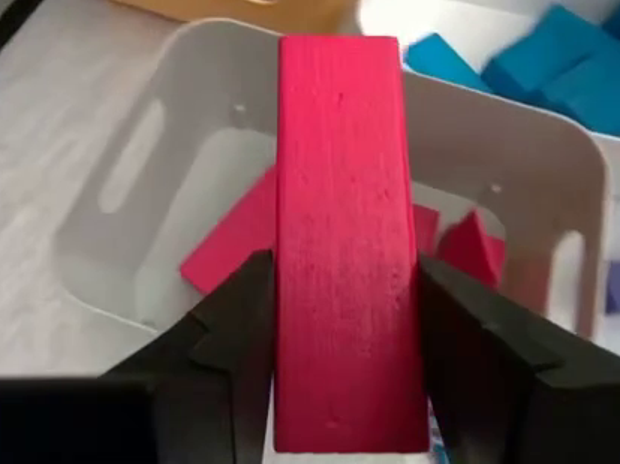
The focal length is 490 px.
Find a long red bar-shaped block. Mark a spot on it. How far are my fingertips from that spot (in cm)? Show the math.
Where the fingertips would meet: pixel (336, 280), depth ~ 10.9 cm
Long red bar-shaped block: pixel (351, 391), depth ~ 8.7 cm
Forward = object depth - fingertip depth = 8.7 - 10.9 = -2.2 cm
Right of the fingertips ~ 0.0 cm
Down from the fingertips ~ 1.6 cm
Total distance = sqrt(forward**2 + right**2 + down**2) = sqrt((-2.2)**2 + 0.0**2 + 1.6**2) = 2.7 cm
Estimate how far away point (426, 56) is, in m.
0.305
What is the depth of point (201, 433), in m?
0.053
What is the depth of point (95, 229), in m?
0.202
